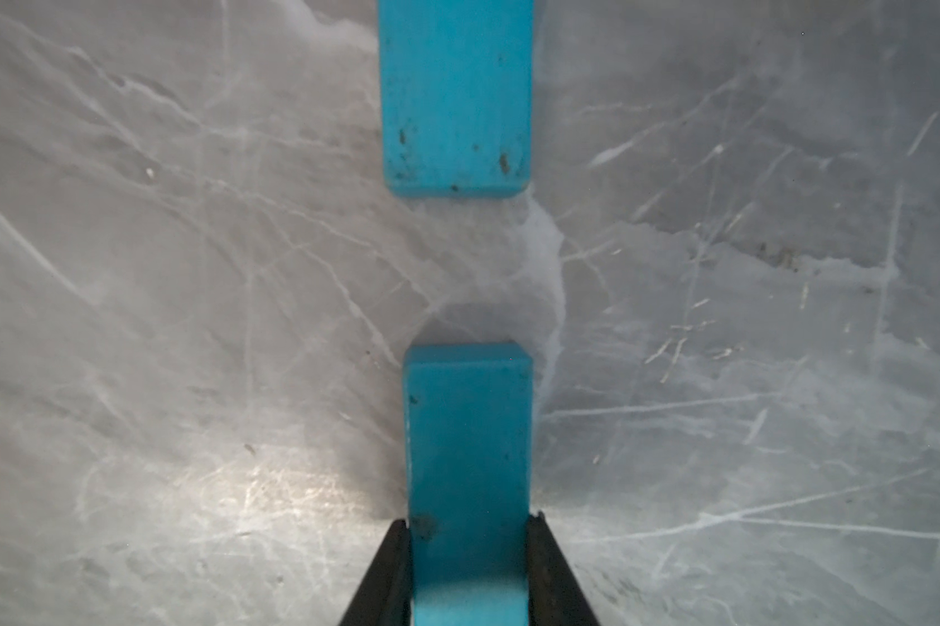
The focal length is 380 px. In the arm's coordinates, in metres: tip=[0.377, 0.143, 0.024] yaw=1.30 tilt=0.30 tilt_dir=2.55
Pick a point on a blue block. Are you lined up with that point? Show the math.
Blue block: at (455, 47)
Going straight down, the gripper lands at: (474, 541)
Offset right in the picture ~ -0.006 m
Offset up in the picture ~ 0.102 m
Picture right, in the arm's axes = (cos(yaw), sin(yaw)) = (cos(1.30), sin(1.30)) = (0.267, 0.964)
Picture up, in the arm's axes = (-sin(yaw), cos(yaw)) = (-0.964, 0.267)
Move = offset right * picture right + offset up * picture up = -0.006 * (0.267, 0.964) + 0.102 * (-0.964, 0.267) = (-0.100, 0.021) m
Target = tip + move = (0.377, 0.143) + (-0.100, 0.021) = (0.277, 0.164) m
Distance to move = sqrt((-0.100)**2 + 0.021**2) = 0.102 m
Lined up (within 0.02 m)? 0.102 >= 0.02, so no
